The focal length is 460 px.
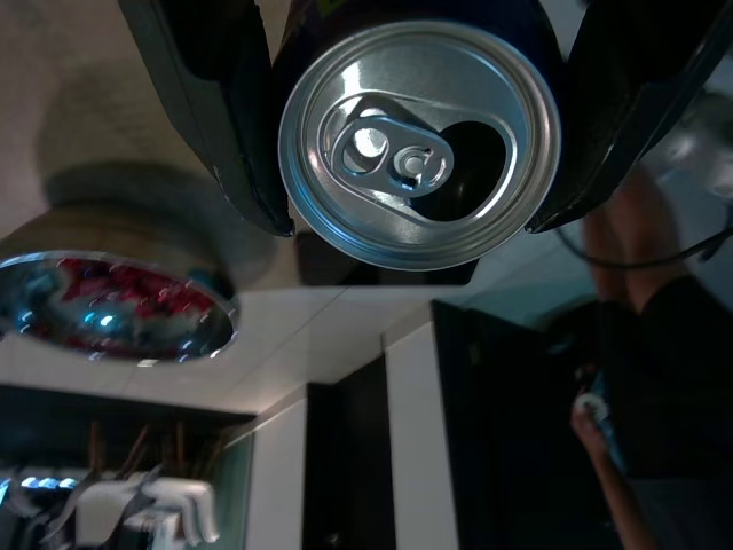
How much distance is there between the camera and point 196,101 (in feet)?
0.207

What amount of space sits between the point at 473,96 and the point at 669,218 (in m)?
1.054

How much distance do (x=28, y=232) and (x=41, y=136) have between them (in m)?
0.074

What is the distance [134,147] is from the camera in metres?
0.287

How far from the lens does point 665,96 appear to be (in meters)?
0.063

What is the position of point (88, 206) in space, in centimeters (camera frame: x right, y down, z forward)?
(-20.4, -5.6, 32.7)

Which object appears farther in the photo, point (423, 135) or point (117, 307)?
point (117, 307)

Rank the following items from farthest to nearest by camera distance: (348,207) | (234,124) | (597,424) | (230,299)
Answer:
(597,424) → (230,299) → (348,207) → (234,124)

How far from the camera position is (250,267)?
0.415 meters

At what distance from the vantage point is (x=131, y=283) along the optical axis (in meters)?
0.383

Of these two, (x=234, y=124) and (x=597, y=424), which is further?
(x=597, y=424)

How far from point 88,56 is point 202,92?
0.228m

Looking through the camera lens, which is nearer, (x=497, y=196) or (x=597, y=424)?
(x=497, y=196)

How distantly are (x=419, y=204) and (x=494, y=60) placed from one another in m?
0.031

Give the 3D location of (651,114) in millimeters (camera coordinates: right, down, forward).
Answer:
(41, -25, 65)

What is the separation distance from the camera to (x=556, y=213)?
0.084 meters

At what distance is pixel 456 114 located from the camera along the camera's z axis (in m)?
0.079

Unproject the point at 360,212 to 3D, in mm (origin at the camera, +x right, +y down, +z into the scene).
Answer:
(-2, -15, 96)

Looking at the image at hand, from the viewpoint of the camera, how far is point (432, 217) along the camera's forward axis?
0.314 ft

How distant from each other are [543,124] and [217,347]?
15.26 inches

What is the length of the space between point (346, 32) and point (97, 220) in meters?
0.305

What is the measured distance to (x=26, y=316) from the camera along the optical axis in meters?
0.364

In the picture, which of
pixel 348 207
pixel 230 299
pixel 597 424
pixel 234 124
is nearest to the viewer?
pixel 234 124
